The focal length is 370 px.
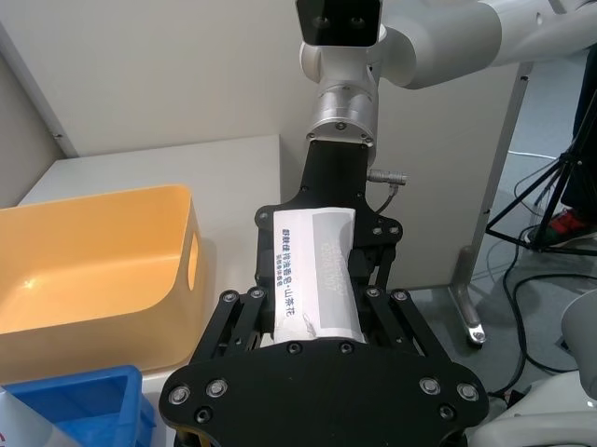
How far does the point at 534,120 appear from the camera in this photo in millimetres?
2480

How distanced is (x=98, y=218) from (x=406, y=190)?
2.706 ft

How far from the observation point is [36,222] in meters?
0.465

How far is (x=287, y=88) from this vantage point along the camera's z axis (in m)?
0.819

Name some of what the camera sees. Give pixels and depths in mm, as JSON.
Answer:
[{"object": "carton", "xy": [315, 270], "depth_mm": 146}]

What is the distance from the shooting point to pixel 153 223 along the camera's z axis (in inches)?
19.73

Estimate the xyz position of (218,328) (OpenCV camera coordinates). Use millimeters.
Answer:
(-29, 39, 136)

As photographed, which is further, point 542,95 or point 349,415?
point 542,95

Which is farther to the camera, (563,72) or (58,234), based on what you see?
(563,72)

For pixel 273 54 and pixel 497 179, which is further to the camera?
pixel 497 179

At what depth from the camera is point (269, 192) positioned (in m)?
0.689

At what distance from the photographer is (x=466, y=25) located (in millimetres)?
330

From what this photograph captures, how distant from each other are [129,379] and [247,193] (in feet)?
1.387

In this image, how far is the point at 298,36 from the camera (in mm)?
749

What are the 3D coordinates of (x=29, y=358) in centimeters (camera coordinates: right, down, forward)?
(-24.5, 12.3, 33.0)

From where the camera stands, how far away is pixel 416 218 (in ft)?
3.756

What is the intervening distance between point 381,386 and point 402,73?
0.318m

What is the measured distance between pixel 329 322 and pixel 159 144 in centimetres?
84.2
